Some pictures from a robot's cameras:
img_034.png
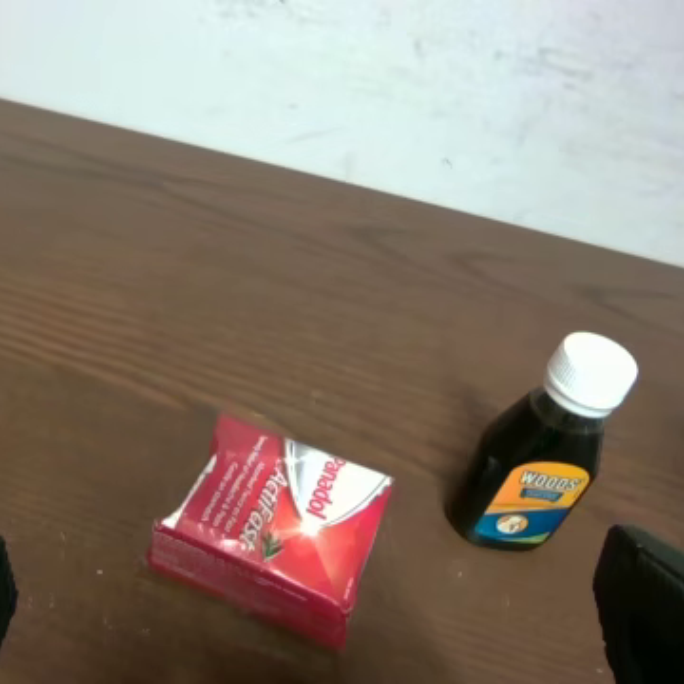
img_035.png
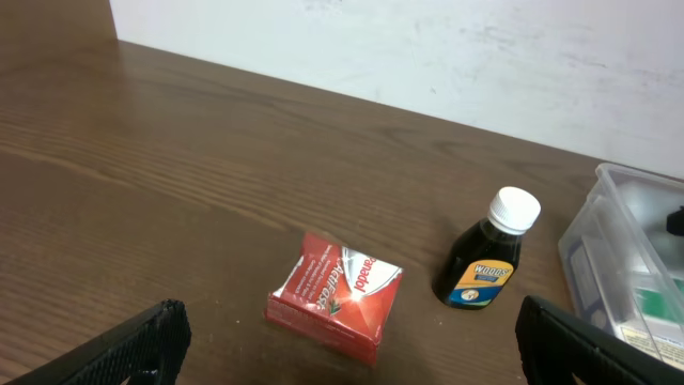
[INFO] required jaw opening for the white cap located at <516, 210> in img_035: 1.2 in
